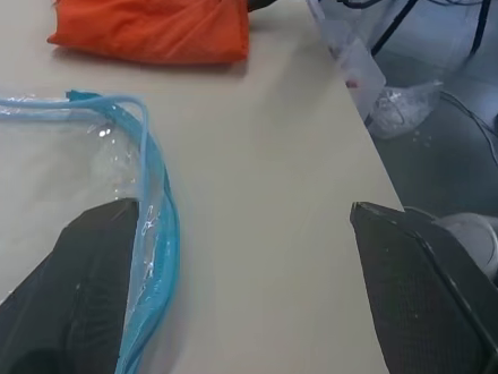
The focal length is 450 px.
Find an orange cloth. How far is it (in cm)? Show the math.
Position in the image: (144, 8)
Endpoints: (56, 3), (247, 13)
Size in the image = sqrt((247 - 56)^2 + (13 - 3)^2) = 191 px
Real size: about 17.0 cm
Distance from the camera = focal length * real size / size in the image = 450 * 17.0 / 191 = 40.1 cm
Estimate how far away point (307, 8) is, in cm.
45.1
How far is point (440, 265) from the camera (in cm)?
6.9
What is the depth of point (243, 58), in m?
0.38
